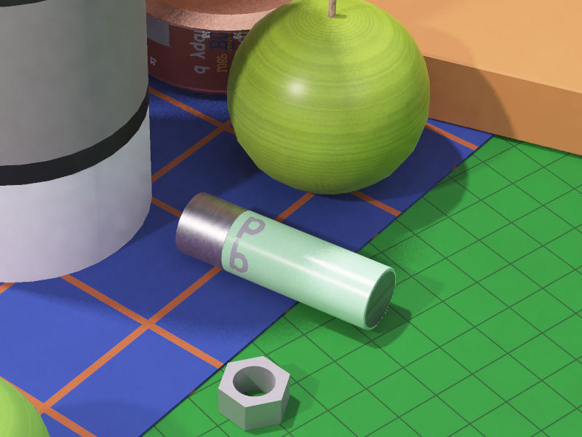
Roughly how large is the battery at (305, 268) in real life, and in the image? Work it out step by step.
Real size: about 7.3 cm
Edge pixels: (180, 217), (389, 303)
Size in the image = sqrt((389 - 180)^2 + (303 - 217)^2) = 226 px
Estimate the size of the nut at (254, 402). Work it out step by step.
Real size: about 2.2 cm
Edge pixels: (254, 357), (254, 428)
Size in the image = 428 - 357 = 71 px
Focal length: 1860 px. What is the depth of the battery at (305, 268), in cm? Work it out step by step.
Distance = focal length * real size / size in the image = 1860 * 7.3 / 226 = 60.1 cm
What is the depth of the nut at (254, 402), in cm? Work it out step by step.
Distance = focal length * real size / size in the image = 1860 * 2.2 / 71 = 57.6 cm
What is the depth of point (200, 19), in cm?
65.6
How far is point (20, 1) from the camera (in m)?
0.531
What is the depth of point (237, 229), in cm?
58.9
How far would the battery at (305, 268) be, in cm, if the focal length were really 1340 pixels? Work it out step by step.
Distance = focal length * real size / size in the image = 1340 * 7.3 / 226 = 43.3 cm
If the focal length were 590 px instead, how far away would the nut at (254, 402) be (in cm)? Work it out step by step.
Distance = focal length * real size / size in the image = 590 * 2.2 / 71 = 18.3 cm
